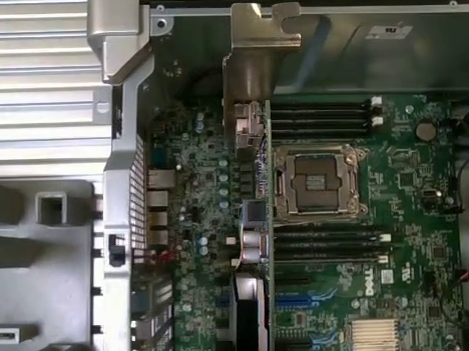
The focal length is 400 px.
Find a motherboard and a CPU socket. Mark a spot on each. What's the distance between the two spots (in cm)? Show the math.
Motherboard: pixel (360, 268), depth ≈ 38.7 cm
CPU socket: pixel (318, 188), depth ≈ 39.1 cm
Gap in the image plane ≈ 8.9 cm
Depth gap = 39.1 − 38.7 = 0.4 cm
Straight-line distance = √(gap in the image plane² + depth gap²) = √(8.9² + 0.4²) = 8.9 cm
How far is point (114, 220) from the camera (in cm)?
24.2
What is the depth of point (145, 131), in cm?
36.7
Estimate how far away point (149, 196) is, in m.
0.362
